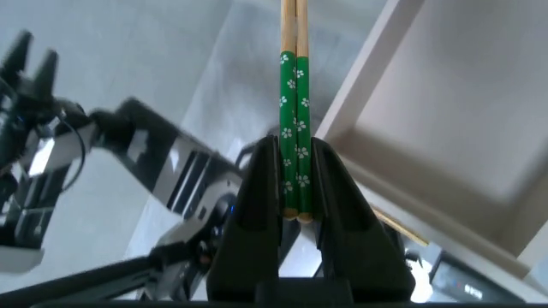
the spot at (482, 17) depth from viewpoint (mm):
493
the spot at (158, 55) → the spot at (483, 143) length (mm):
1111
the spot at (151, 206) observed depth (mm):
1508
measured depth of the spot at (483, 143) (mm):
500
